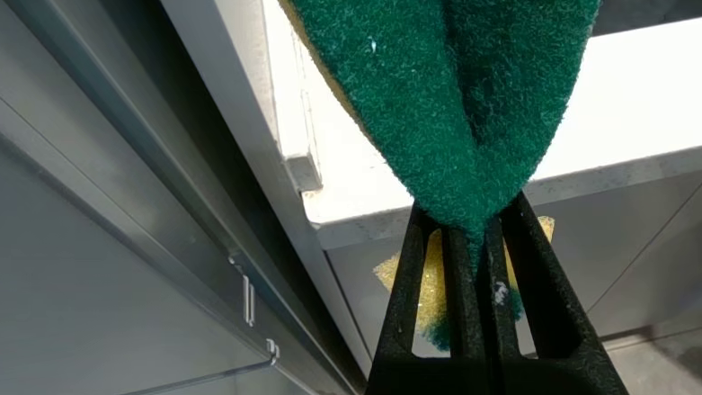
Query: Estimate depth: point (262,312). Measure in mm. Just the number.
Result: 416
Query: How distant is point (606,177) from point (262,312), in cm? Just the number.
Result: 25.1
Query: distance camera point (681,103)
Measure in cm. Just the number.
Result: 36.3
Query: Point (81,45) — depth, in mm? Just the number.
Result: 201
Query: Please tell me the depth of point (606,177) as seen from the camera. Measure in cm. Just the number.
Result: 36.8
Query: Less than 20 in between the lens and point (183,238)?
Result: Yep
